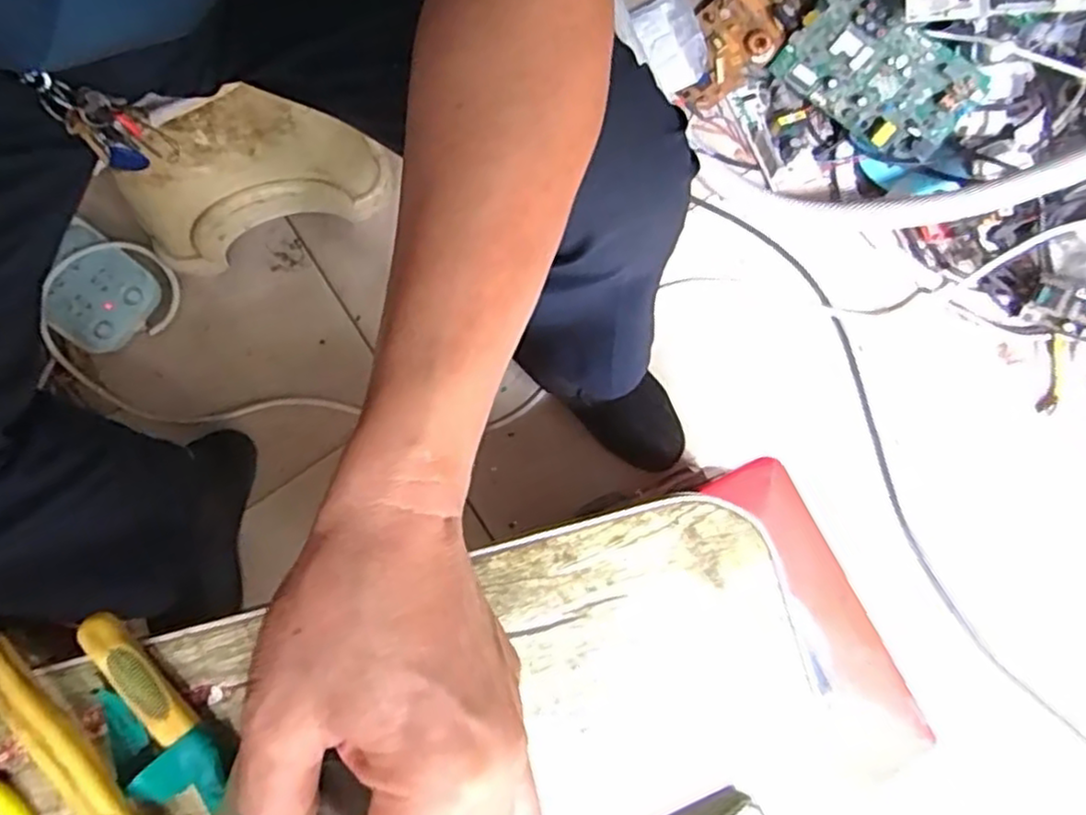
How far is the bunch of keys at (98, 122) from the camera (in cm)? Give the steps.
Edges: (19, 78), (177, 155)
Physical size ~ 12.8 cm
Apparent size = sqrt((177 - 19)**2 + (155 - 78)**2) = 176 px
Focal length ~ 700 px
Depth = focal length * physical size / apparent size = 700 * 12.8 / 176 = 50.9 cm
